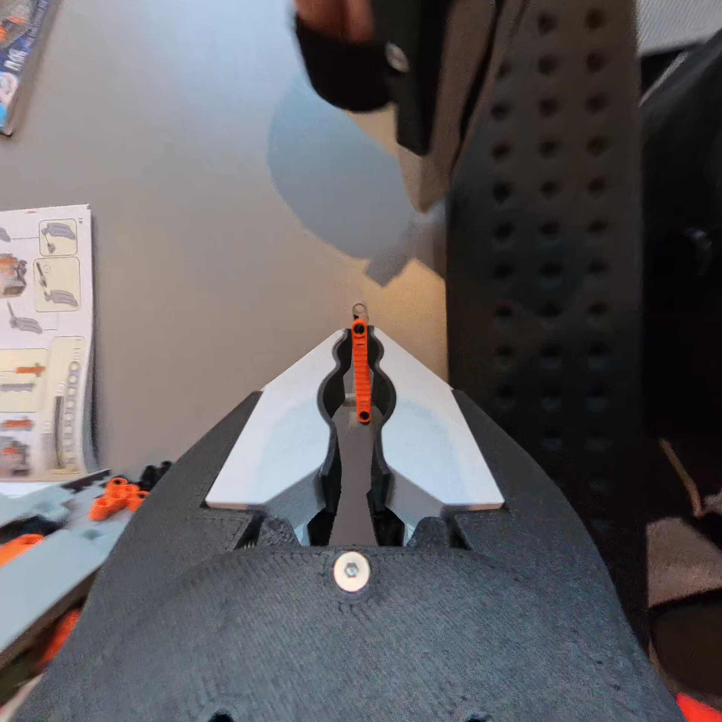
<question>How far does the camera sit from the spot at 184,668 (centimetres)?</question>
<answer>4.1 cm</answer>
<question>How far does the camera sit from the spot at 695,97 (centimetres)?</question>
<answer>18.7 cm</answer>
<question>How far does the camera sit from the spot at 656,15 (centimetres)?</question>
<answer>26.5 cm</answer>
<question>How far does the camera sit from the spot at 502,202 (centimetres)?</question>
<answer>16.4 cm</answer>
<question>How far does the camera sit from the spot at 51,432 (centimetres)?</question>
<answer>19.4 cm</answer>
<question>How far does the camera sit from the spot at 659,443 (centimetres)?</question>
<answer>26.7 cm</answer>
